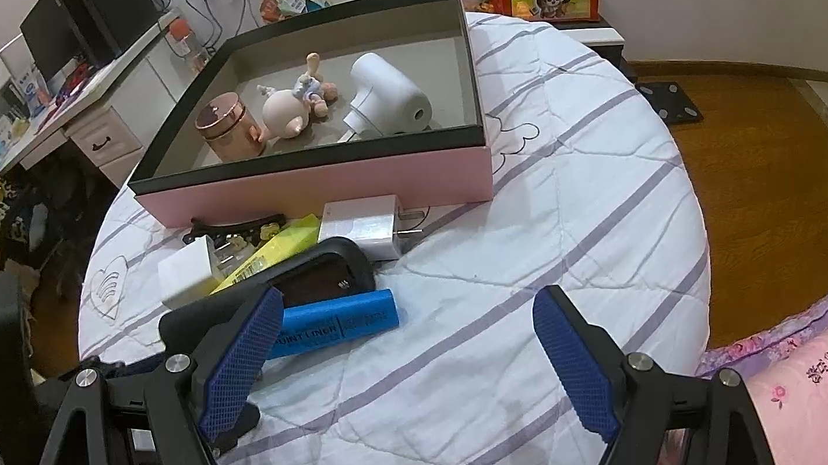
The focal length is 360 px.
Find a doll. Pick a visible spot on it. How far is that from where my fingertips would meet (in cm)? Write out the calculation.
Where the fingertips would meet: pixel (408, 294), depth ≈ 12.9 cm
Doll: pixel (295, 104), depth ≈ 28.1 cm
Forward = object depth − fingertip depth = 28.1 − 12.9 = 15.2 cm
Right of the fingertips ≈ -9.2 cm
Down from the fingertips ≈ -11.1 cm
Distance = √(forward² + right² + down²) = √(15.2² + (-9.2)² + (-11.1)²) = 20.9 cm
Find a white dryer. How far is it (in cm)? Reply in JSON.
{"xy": [391, 98], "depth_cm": 23.3}
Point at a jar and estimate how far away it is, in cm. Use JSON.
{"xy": [225, 133], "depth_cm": 26.1}
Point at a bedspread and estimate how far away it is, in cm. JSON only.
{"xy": [528, 261], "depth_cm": 18.6}
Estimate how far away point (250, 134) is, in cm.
28.2
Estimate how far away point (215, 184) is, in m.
0.223
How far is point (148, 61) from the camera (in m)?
0.932
